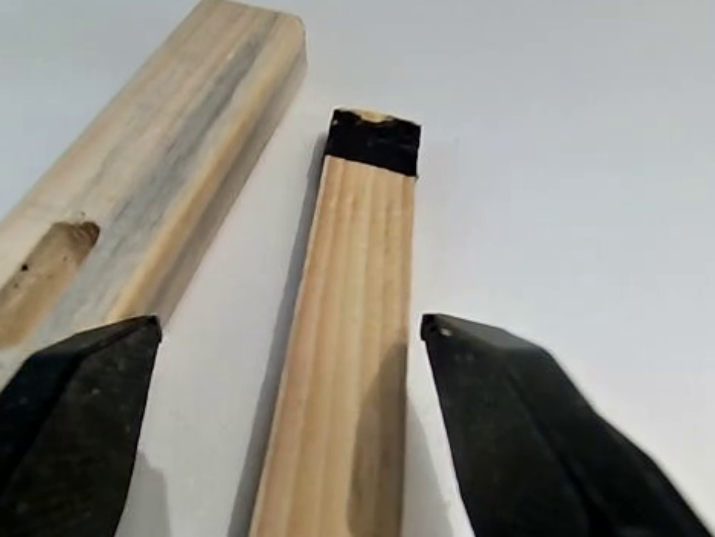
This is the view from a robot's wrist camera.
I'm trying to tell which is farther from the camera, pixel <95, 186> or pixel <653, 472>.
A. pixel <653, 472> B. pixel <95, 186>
B
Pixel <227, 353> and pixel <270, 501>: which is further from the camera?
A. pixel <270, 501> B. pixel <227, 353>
B
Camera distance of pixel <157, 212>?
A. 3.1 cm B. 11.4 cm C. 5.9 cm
B
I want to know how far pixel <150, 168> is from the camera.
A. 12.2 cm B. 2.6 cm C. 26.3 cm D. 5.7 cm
A
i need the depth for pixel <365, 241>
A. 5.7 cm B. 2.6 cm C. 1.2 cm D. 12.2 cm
D
